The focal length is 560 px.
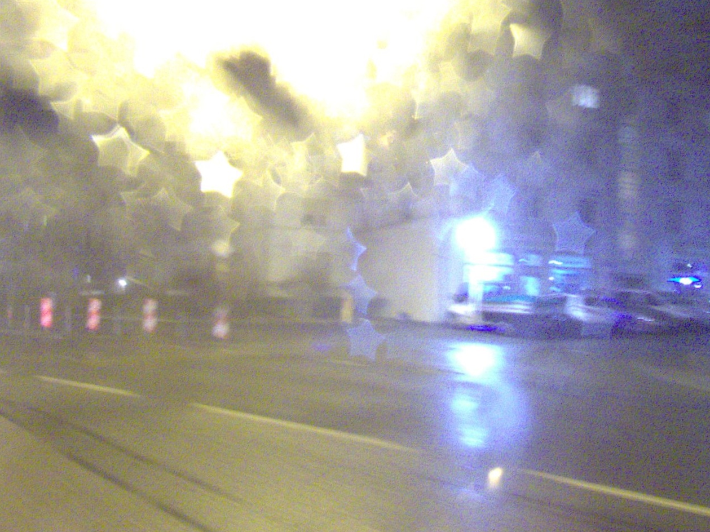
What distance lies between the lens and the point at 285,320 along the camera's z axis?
23981mm

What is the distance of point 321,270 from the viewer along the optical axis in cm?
2627

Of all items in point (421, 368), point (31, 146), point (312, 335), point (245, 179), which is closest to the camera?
point (312, 335)

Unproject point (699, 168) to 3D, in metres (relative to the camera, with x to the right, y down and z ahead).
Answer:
(20.20, -5.61, 31.65)

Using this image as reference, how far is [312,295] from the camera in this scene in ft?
80.1

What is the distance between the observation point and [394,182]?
2896 centimetres

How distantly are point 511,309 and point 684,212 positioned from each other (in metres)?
18.8

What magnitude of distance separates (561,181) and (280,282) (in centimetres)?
1471

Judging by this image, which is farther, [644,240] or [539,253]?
[644,240]

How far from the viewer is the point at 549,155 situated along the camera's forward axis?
27.4m

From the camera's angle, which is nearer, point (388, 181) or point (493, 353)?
point (493, 353)

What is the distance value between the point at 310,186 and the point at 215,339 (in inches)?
669

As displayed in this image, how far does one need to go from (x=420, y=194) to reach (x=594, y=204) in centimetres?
987

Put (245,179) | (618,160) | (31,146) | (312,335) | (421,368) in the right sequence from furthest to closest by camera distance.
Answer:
(31,146), (245,179), (618,160), (421,368), (312,335)

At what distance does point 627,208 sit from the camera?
2975 cm

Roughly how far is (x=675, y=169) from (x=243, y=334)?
2691cm

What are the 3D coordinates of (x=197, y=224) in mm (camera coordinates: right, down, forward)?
(-10161, -2619, 37597)

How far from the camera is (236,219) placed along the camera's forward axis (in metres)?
34.3

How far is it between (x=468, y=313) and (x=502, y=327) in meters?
2.20

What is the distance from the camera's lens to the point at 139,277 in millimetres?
44466

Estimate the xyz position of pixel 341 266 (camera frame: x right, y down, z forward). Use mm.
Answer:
(-737, 71, 32728)

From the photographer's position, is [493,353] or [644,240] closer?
[493,353]

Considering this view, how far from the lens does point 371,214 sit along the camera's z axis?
32.0m
